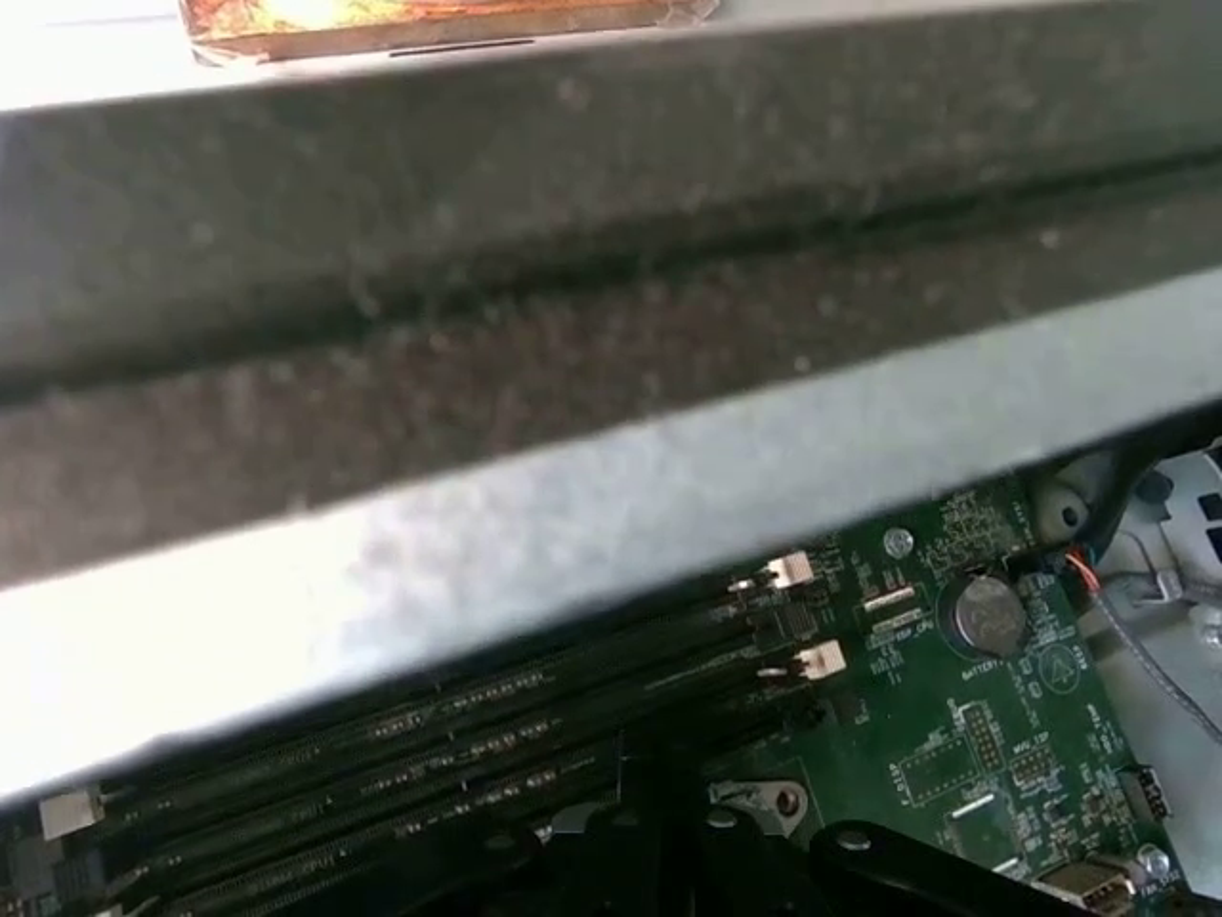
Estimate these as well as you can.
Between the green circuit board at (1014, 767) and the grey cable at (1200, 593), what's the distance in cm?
around 9.2 cm
